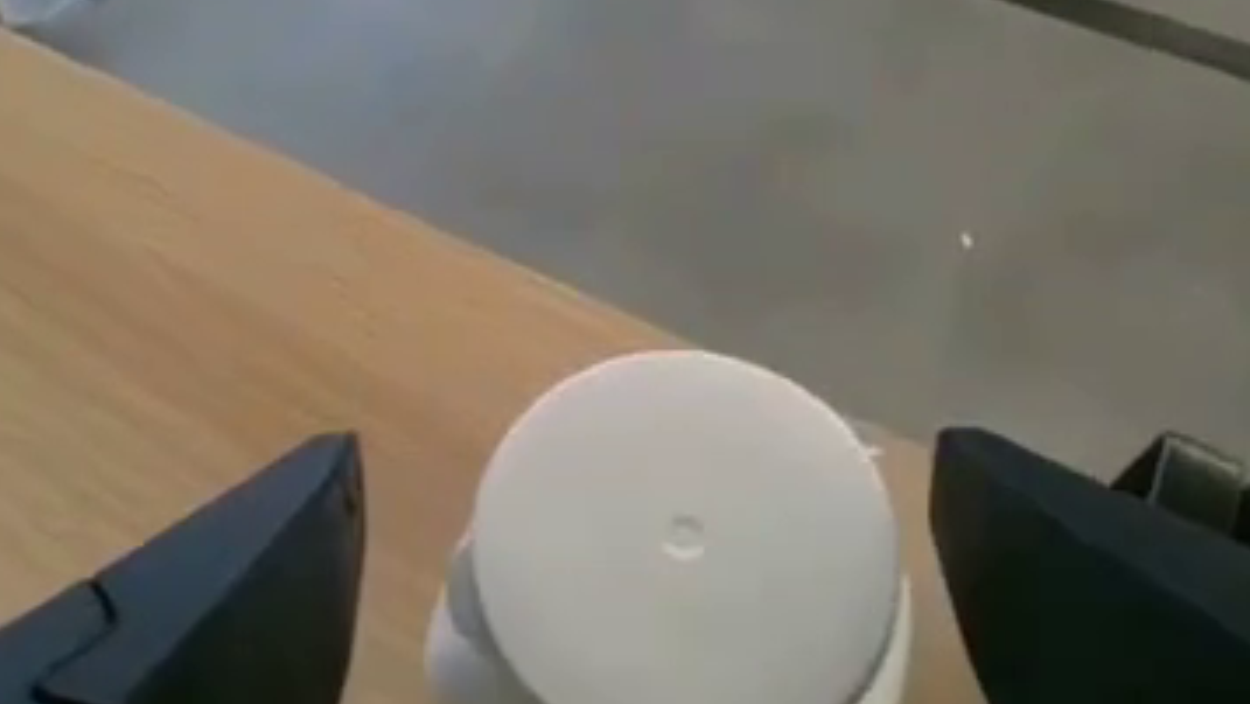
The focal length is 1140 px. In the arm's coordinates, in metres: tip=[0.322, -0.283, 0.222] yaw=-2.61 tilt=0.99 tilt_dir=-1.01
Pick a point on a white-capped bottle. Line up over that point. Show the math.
White-capped bottle: pixel (681, 569)
Spot straight below the gripper: (668, 471)
Error right in the image ≈ 0.000 m
Error up in the image ≈ -0.012 m
Image right, in the arm's axes = (cos(yaw), sin(yaw)) = (cos(-2.61), sin(-2.61)) = (-0.862, -0.507)
Image up, in the arm's axes = (-sin(yaw), cos(yaw)) = (0.507, -0.862)
Move = error right * image right + error up * image up = 0.000 * (-0.862, -0.507) + (-0.012) * (0.507, -0.862) = (-0.006, 0.010) m
New position = tip + move = (0.322, -0.283) + (-0.006, 0.010) = (0.316, -0.273) m
Distance to move = sqrt((-0.006)^2 + 0.010^2) = 0.012 m
Lined up to begin with (within 0.02 m)? 0.012 < 0.02, so yes
